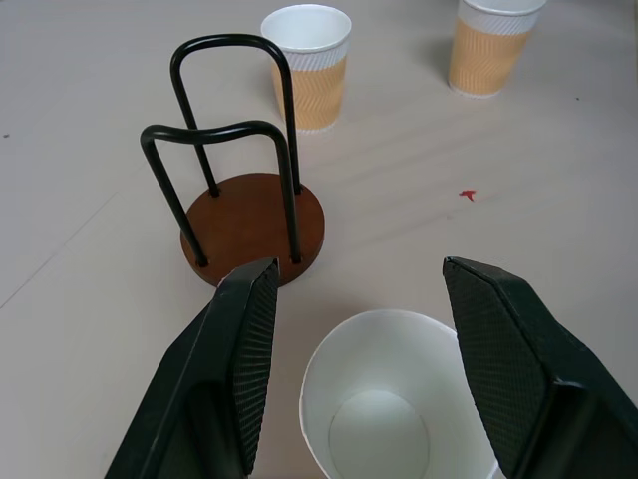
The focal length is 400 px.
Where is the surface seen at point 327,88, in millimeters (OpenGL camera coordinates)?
(7, 125, -320)

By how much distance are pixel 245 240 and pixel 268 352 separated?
20.0 cm

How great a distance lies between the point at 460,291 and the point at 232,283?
0.053 m

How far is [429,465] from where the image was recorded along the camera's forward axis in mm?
199

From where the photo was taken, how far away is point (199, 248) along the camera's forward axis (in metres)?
0.250

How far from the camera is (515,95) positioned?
0.377 m

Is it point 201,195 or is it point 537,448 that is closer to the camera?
point 537,448

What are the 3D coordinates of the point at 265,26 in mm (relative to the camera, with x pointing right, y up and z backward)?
(-44, 178, -323)

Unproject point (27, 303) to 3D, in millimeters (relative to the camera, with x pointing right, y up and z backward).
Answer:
(-206, -44, -274)

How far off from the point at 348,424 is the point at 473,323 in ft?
0.493

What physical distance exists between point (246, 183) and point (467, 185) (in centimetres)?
17.5

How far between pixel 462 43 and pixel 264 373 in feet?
1.185

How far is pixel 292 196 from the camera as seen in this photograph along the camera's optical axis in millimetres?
212

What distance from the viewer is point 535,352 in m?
0.062

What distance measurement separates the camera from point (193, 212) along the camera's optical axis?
301mm

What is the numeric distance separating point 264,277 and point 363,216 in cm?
22.0

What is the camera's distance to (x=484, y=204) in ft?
0.982

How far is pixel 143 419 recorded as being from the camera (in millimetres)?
58

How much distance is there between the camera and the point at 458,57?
0.357 m

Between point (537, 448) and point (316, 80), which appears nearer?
point (537, 448)
